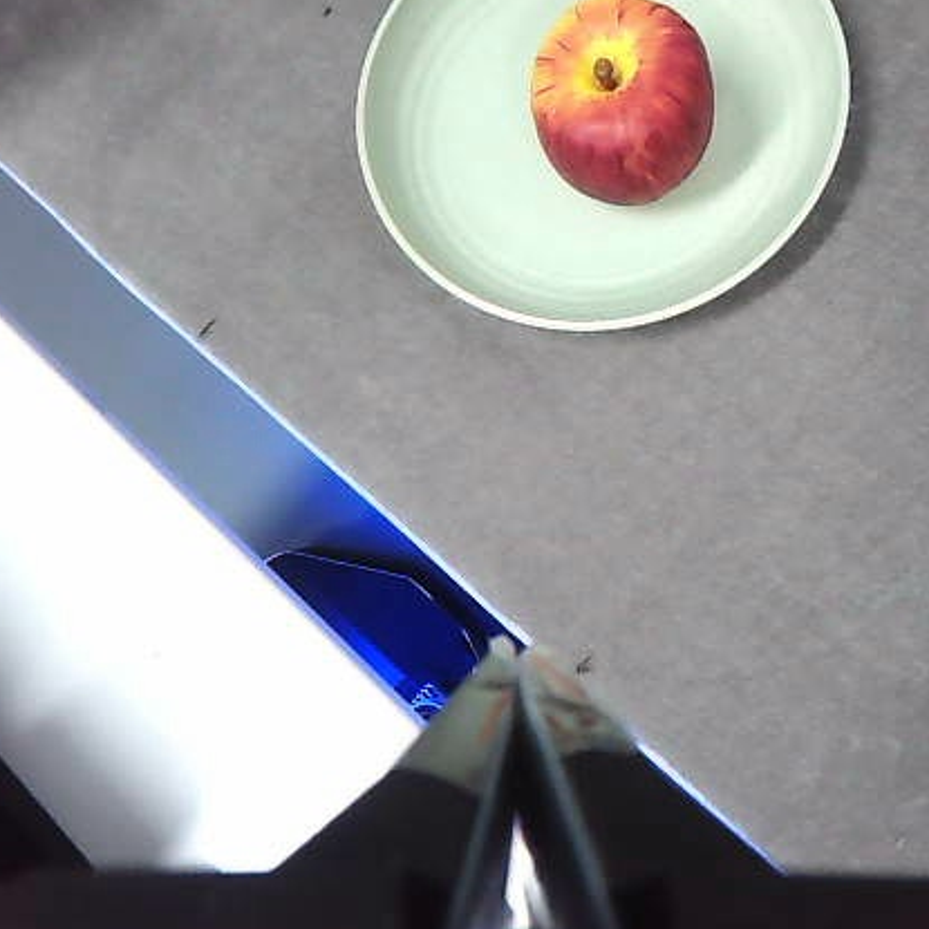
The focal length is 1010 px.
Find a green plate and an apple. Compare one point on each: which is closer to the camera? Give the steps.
Green plate: at (468, 193), depth ≈ 43.5 cm
Apple: at (623, 92), depth ≈ 36.4 cm
Compare the depths: 36.4 < 43.5
Closer: apple
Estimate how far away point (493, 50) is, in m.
0.449
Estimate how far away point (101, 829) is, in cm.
39.5
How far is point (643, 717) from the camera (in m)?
0.381
